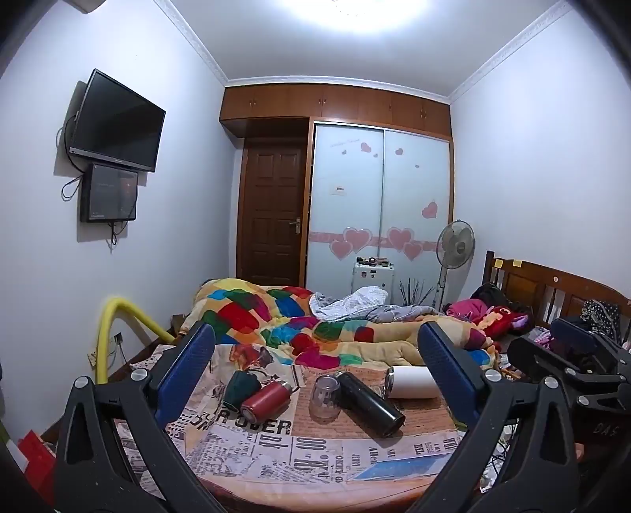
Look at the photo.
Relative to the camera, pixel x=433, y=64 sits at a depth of 1.503 m.
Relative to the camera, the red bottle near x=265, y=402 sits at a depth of 0.436 m.
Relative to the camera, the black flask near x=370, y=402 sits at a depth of 0.431 m.
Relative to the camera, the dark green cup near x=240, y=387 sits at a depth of 0.460 m.
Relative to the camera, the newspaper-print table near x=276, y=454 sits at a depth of 0.340 m.
